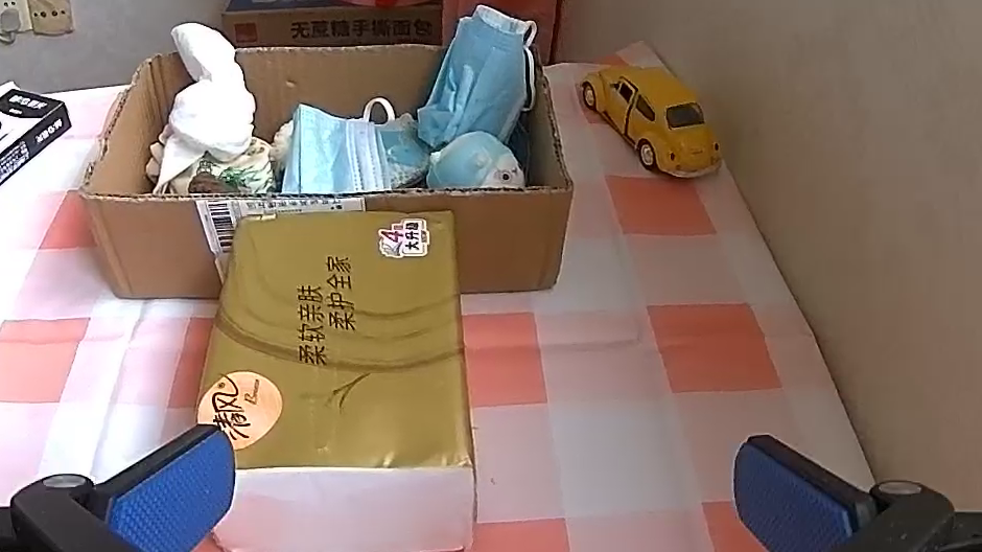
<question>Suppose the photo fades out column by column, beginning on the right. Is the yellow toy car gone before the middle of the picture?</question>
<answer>Yes.</answer>
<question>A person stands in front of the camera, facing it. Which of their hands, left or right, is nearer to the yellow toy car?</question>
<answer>Left.</answer>
